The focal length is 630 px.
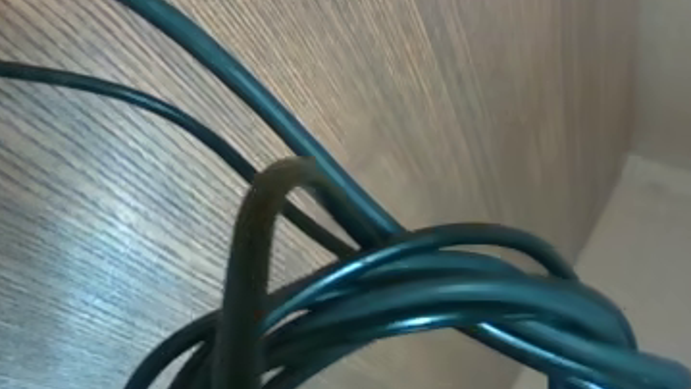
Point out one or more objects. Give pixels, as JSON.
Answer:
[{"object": "single dark cord", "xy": [249, 324]}]

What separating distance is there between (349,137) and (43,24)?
15.1cm

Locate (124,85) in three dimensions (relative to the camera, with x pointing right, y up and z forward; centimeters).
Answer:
(-6.1, 3.0, 16.7)

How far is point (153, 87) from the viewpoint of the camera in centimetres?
17.6

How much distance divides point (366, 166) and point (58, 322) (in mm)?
159

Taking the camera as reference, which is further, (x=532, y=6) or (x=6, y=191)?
(x=532, y=6)

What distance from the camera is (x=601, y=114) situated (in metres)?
0.63

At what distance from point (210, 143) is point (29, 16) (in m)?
0.07

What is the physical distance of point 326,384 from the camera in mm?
337

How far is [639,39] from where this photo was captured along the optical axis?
64.0 cm

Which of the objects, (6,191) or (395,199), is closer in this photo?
(6,191)

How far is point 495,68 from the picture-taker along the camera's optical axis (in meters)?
0.38

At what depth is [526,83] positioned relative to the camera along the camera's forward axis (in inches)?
16.97

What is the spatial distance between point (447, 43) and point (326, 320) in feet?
0.79

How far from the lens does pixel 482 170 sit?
1.369 feet

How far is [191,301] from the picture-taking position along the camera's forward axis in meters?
0.22

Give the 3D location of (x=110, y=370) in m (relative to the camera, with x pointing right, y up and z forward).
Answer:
(-0.078, -0.059, 0.198)

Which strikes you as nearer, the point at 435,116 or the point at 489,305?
the point at 489,305
